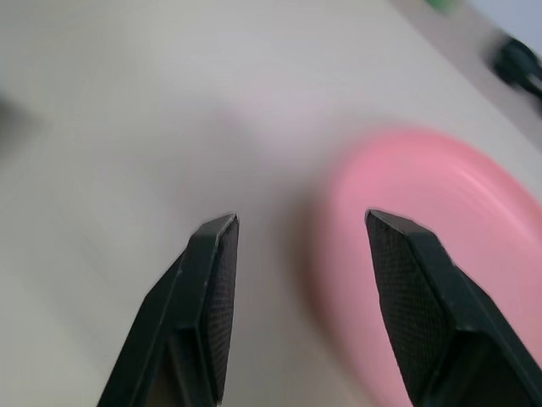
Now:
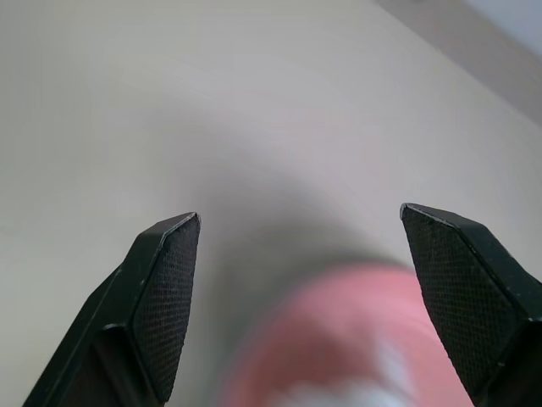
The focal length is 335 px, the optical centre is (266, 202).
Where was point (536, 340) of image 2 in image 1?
on the gripper
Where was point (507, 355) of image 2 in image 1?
on the gripper
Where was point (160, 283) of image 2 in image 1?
on the gripper
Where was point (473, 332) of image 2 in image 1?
on the gripper
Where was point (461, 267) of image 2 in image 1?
on the gripper
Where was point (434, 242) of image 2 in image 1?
on the gripper
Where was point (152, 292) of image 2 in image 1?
on the gripper
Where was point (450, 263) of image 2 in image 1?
on the gripper
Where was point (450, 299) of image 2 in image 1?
on the gripper
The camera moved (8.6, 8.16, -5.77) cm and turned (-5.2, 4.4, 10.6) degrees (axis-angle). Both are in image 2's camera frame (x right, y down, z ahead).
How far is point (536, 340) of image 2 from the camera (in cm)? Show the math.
Same point in image 1: it moves with the camera, so can't triangulate
Estimated depth ≈ 5.6 cm
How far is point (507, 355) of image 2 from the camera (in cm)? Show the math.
Same point in image 1: it moves with the camera, so can't triangulate
Estimated depth ≈ 6.0 cm
